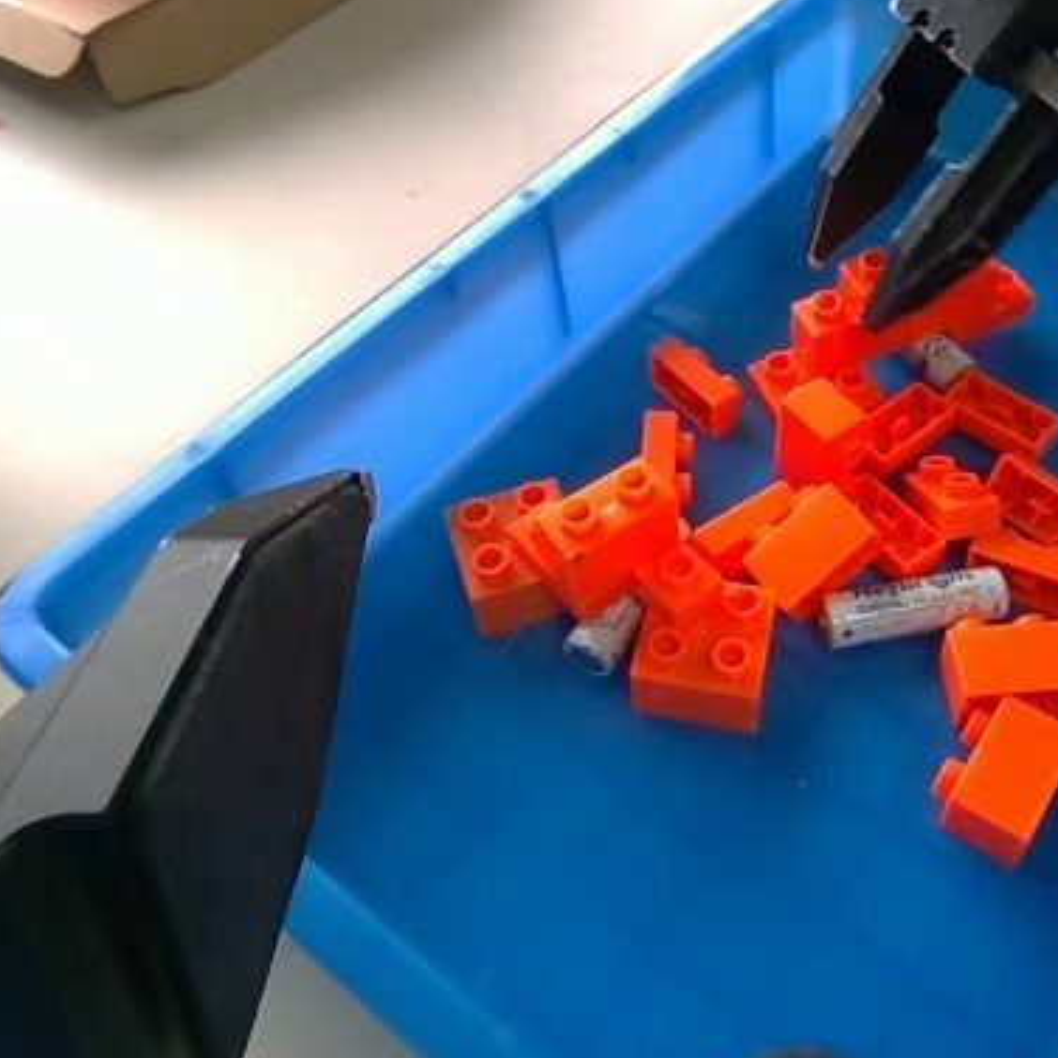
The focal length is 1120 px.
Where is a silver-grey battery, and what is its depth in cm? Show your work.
Position in the image: (600, 645)
Endpoints: (579, 667), (630, 596)
Size in pixels = √((630 − 579)² + (667 − 596)²) = 87 px
Actual size ≈ 2.1 cm
Depth = focal length × actual size ÷ size in pixels = 1120 × 2.1 ÷ 87 = 27.0 cm
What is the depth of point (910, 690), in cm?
25.7
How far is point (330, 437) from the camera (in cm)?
26.4
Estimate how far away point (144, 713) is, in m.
0.062
